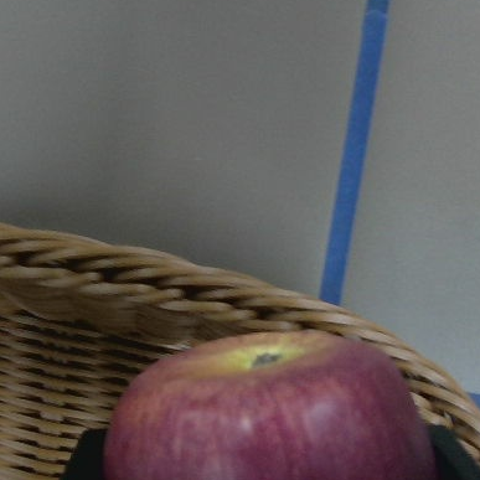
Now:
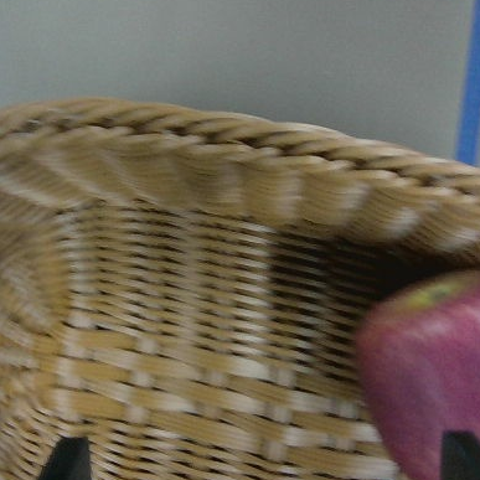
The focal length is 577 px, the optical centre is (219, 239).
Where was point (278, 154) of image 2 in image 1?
[101, 280]
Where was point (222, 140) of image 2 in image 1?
[38, 262]
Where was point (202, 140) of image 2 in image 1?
[14, 262]
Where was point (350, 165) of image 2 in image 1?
[181, 294]
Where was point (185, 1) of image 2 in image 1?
[29, 78]
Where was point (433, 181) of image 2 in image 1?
[272, 314]
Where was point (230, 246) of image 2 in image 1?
[63, 354]
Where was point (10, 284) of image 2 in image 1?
out of view
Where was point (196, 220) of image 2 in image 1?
[25, 324]
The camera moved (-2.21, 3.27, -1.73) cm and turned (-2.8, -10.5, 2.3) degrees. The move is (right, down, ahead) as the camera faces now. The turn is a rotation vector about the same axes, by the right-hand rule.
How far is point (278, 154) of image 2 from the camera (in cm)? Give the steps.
Same point in image 1: (101, 280)
Lens distortion: small
With the camera's turn undone = (101, 280) rotated by (2.8, 10.5, -2.3) degrees = (210, 254)
Disparity in y = 254 - 154 = 100 px
Pixels from centre = 254 - 239 = 15 px
Depth = (focal length × move down - pixels from centre × move ahead) / disparity = (577 × 3.27 - 15 × (-1.73)) / 100 = (1886.79 - (-25.95)) / 100 = 1912.74 / 100 = 19.1 cm
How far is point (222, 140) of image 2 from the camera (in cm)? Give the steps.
Same point in image 1: (38, 262)
Lens distortion: small
With the camera's turn undone = (38, 262) rotated by (2.8, 10.5, -2.3) degrees = (150, 238)
Disparity in y = 238 - 140 = 98 px
Pixels from centre = 238 - 239 = -1 px
Depth = (focal length × move down - pixels from centre × move ahead) / disparity = (577 × 3.27 - (-1) × (-1.73)) / 98 = (1886.79 - 1.73) / 98 = 1885.06 / 98 = 19.2 cm
